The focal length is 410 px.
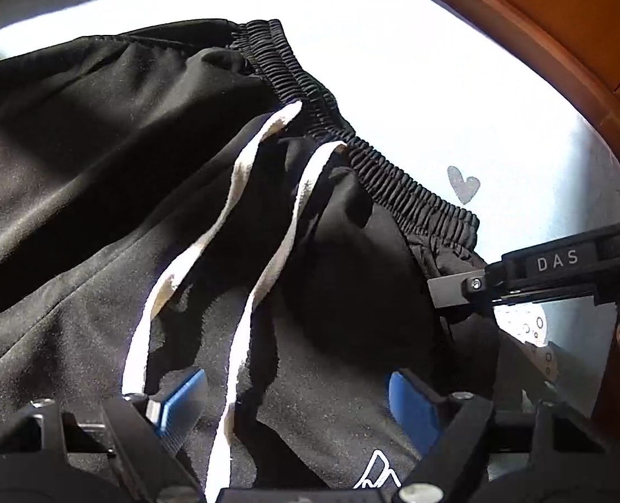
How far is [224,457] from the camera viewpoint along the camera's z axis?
162 mm

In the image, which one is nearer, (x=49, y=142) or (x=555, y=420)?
(x=555, y=420)

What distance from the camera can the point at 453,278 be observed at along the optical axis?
0.216 metres

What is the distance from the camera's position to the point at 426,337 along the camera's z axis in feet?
0.723

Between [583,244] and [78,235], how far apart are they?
0.812 feet

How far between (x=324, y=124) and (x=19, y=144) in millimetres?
207

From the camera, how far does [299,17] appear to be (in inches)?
15.90

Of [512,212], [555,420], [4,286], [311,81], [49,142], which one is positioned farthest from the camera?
[512,212]

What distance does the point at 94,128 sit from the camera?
227 millimetres

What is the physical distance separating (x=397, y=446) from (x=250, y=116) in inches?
8.36

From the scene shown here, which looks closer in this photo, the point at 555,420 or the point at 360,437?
the point at 555,420

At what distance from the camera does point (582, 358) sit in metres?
0.293

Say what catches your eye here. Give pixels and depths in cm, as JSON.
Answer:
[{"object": "small white logo", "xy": [379, 472], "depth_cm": 18.0}, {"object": "ruched elastic waistband", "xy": [360, 148], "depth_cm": 26.7}, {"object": "pale blue bed sheet", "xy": [415, 60], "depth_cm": 43.3}]

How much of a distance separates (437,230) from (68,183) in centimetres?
22.1

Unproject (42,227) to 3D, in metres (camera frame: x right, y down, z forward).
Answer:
(-0.137, -0.014, 0.182)

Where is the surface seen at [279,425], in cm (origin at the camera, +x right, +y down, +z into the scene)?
(-1.4, 8.1, 18.2)

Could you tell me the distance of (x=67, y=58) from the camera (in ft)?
0.803

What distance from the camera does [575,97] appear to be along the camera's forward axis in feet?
1.791
